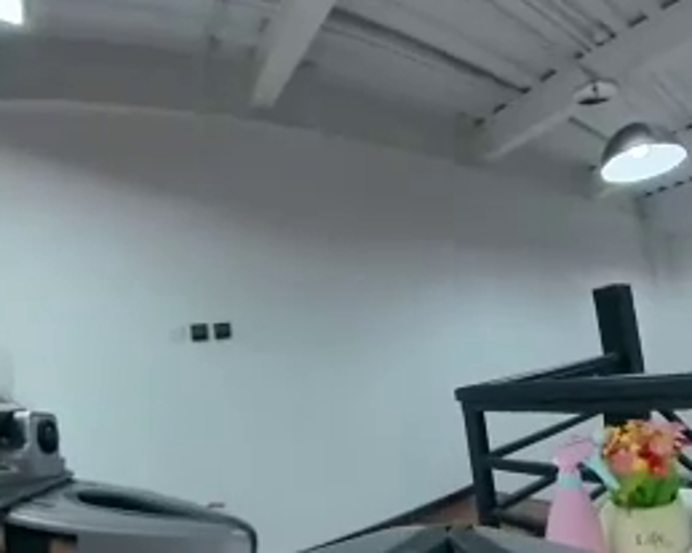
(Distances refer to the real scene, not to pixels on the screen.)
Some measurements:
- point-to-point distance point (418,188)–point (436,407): 1.93 m
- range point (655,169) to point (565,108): 1.05 m
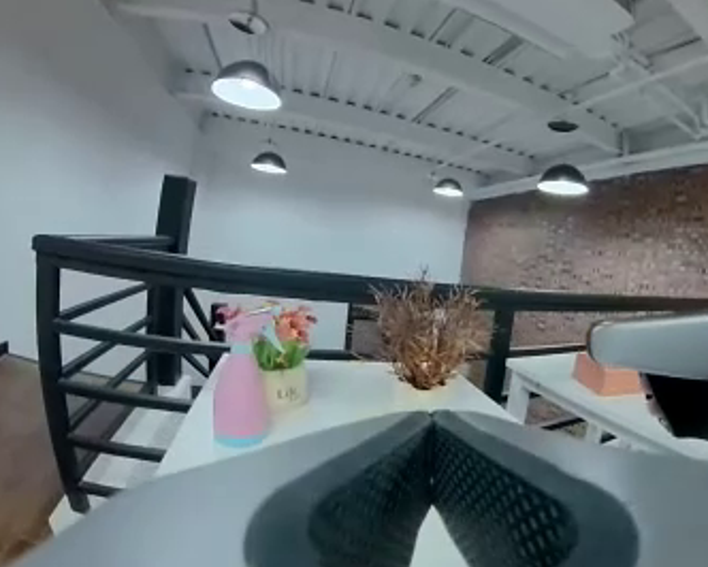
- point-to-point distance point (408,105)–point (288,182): 3.20 m
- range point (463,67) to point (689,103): 2.84 m
